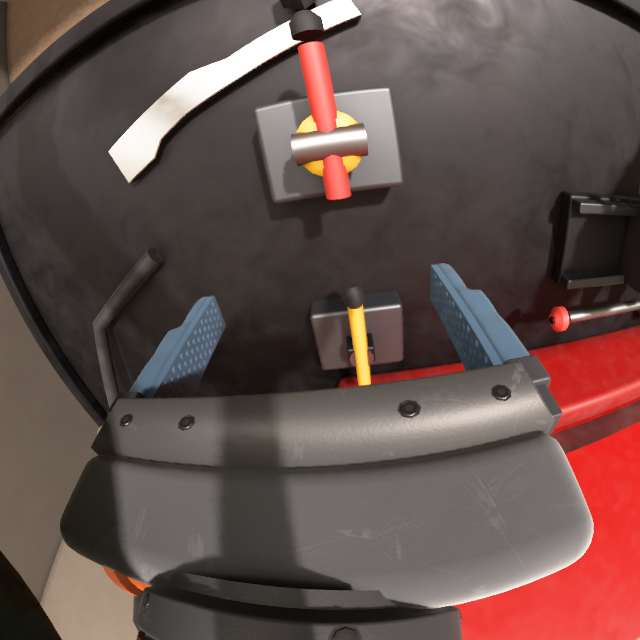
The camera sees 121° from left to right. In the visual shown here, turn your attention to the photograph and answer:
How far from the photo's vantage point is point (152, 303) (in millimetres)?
399

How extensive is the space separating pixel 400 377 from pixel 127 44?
1.912ft

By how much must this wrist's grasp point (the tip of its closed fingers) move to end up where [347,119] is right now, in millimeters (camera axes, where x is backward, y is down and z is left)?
(-44, -141, -20)

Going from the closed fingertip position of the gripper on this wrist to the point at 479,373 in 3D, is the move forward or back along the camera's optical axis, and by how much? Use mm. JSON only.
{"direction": "back", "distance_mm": 91}

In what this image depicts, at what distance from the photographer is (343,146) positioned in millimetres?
199

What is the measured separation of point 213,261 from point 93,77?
31.1 centimetres

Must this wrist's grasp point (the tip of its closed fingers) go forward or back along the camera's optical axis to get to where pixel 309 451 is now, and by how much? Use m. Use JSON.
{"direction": "back", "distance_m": 0.098}

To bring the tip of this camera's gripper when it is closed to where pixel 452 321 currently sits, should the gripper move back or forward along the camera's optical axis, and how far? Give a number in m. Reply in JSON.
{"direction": "back", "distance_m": 0.036}

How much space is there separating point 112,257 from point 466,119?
48.5 cm

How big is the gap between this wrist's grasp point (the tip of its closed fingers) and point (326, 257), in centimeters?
21.1

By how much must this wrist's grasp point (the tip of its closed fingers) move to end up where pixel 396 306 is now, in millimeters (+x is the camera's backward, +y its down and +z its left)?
(-192, -4, -88)

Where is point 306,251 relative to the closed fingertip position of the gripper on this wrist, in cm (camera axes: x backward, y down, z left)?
(-19.8, -6.9, 1.7)

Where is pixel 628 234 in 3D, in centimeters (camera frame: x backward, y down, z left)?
(-26.1, -12.3, -44.3)

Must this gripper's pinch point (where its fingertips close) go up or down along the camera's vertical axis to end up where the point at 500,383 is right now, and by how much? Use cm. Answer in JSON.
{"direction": "down", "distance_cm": 2.6}

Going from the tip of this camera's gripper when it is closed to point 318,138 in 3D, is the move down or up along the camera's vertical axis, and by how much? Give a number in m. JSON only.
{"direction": "up", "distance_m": 0.122}

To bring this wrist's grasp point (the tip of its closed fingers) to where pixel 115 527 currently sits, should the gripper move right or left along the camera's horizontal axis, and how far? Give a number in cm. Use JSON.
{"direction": "left", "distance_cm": 4.1}

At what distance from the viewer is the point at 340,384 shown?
1.462 feet

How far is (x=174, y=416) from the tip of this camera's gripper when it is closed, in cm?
10.0

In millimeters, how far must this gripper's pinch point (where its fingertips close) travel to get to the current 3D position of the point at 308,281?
224

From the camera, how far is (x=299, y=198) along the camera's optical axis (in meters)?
0.28
